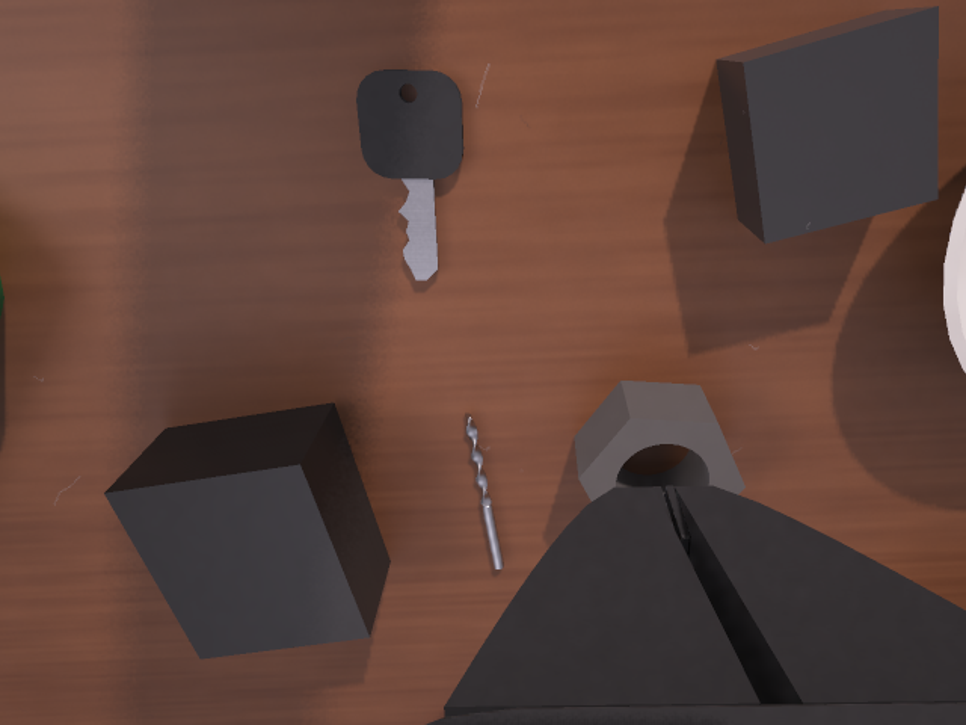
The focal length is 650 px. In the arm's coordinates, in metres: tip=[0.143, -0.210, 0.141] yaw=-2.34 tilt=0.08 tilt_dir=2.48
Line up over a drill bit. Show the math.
Drill bit: at (485, 496)
Spot straight below the gripper: (615, 339)
Error right in the image: about -0.038 m
Error up in the image: about -0.049 m
Image right, in the arm's axes = (cos(yaw), sin(yaw)) = (cos(-2.34), sin(-2.34)) = (-0.696, -0.718)
Image up, in the arm's axes = (-sin(yaw), cos(yaw)) = (0.718, -0.696)
Move = error right * image right + error up * image up = -0.038 * (-0.696, -0.718) + (-0.049) * (0.718, -0.696) = (-0.009, 0.061) m
Goal = tip + move = (0.143, -0.210) + (-0.009, 0.061) = (0.134, -0.149) m
Length of the move = sqrt((-0.009)^2 + 0.061^2) = 0.062 m
Lined up before moving (within 0.02 m)? 0.062 >= 0.02, so no
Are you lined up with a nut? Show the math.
Nut: at (652, 423)
Spot straight below the gripper: (615, 339)
Error right in the image: about 0.008 m
Error up in the image: about -0.014 m
Image right, in the arm's axes = (cos(yaw), sin(yaw)) = (cos(-2.34), sin(-2.34)) = (-0.696, -0.718)
Image up, in the arm's axes = (-sin(yaw), cos(yaw)) = (0.718, -0.696)
Move = error right * image right + error up * image up = 0.008 * (-0.696, -0.718) + (-0.014) * (0.718, -0.696) = (-0.016, 0.004) m
Goal = tip + move = (0.143, -0.210) + (-0.016, 0.004) = (0.127, -0.206) m
Length of the move = sqrt((-0.016)^2 + 0.004^2) = 0.016 m
Lined up (within 0.02 m)? 0.016 < 0.02, so yes
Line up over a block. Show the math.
Block: at (833, 123)
Spot straight below the gripper: (615, 339)
Error right in the image: about 0.039 m
Error up in the image: about 0.057 m
Image right, in the arm's axes = (cos(yaw), sin(yaw)) = (cos(-2.34), sin(-2.34)) = (-0.696, -0.718)
Image up, in the arm's axes = (-sin(yaw), cos(yaw)) = (0.718, -0.696)
Move = error right * image right + error up * image up = 0.039 * (-0.696, -0.718) + 0.057 * (0.718, -0.696) = (0.014, -0.068) m
Goal = tip + move = (0.143, -0.210) + (0.014, -0.068) = (0.157, -0.278) m
Length of the move = sqrt(0.014^2 + (-0.068)^2) = 0.069 m
Lined up before moving (within 0.02 m)? 0.069 >= 0.02, so no
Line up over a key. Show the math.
Key: at (412, 147)
Spot straight below the gripper: (615, 339)
Error right in the image: about -0.049 m
Error up in the image: about 0.051 m
Image right, in the arm's axes = (cos(yaw), sin(yaw)) = (cos(-2.34), sin(-2.34)) = (-0.696, -0.718)
Image up, in the arm's axes = (-sin(yaw), cos(yaw)) = (0.718, -0.696)
Move = error right * image right + error up * image up = -0.049 * (-0.696, -0.718) + 0.051 * (0.718, -0.696) = (0.071, 0.000) m
Goal = tip + move = (0.143, -0.210) + (0.071, 0.000) = (0.214, -0.210) m
Length of the move = sqrt(0.071^2 + 0.000^2) = 0.071 m
Lined up before moving (within 0.02 m)? 0.071 >= 0.02, so no
